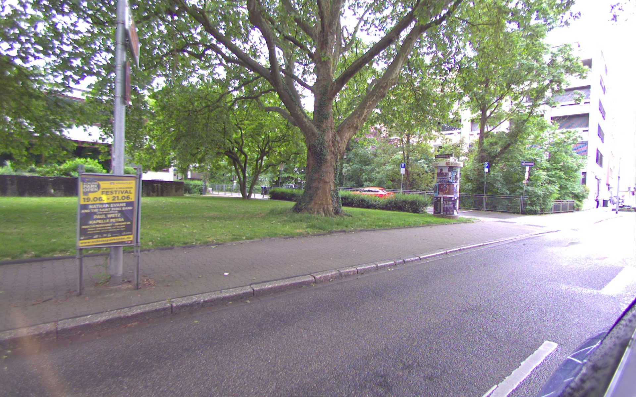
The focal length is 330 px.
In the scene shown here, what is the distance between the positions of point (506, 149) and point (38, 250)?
89.8ft

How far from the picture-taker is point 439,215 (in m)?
16.3

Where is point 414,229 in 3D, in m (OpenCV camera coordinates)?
(3.64, 1.21, 11.83)

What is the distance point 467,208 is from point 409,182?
8.21 metres

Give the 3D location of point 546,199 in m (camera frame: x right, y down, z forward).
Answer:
(16.03, 0.36, 22.64)

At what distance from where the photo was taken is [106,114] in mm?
13615

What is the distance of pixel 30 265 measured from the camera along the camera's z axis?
5.31 m

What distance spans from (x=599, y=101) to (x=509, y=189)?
88.0ft

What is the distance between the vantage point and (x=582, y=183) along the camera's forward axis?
33.2m

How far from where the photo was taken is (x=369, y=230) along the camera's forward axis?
11.0 metres

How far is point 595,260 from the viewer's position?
25.4 ft

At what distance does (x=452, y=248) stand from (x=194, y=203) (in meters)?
13.8

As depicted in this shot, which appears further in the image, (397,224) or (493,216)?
(493,216)

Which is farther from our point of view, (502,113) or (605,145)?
(605,145)

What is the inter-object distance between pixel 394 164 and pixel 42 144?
32157mm

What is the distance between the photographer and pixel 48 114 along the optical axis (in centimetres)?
1062

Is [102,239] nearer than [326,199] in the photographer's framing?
Yes

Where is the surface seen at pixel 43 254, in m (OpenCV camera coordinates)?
(-4.73, 1.02, 5.76)

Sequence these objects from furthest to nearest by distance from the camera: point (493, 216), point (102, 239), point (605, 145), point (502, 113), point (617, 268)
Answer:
point (605, 145) > point (502, 113) > point (493, 216) > point (617, 268) > point (102, 239)

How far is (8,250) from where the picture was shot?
224 inches

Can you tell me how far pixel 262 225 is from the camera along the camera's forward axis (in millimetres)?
9842

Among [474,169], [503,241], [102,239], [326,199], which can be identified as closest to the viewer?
[102,239]

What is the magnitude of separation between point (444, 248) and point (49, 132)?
47.8 ft
